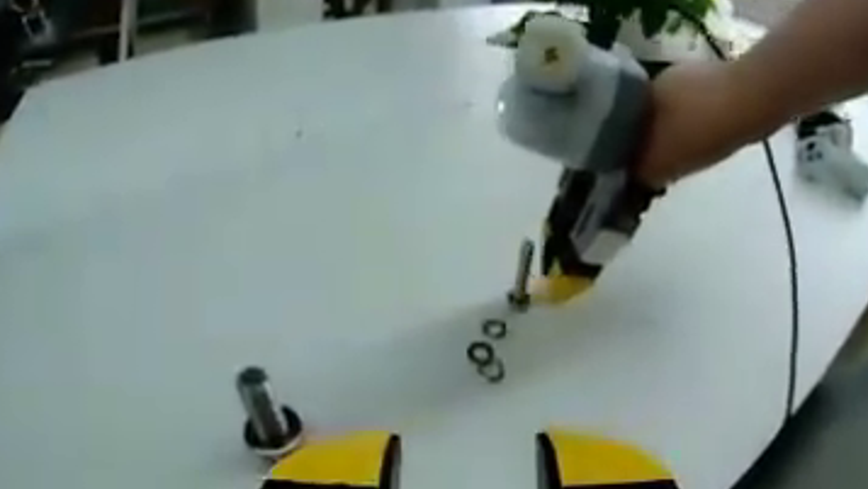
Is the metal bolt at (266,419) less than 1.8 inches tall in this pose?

no

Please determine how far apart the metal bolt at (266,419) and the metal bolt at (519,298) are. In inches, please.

8.5

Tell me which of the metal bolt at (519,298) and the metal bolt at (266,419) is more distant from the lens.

metal bolt at (519,298)

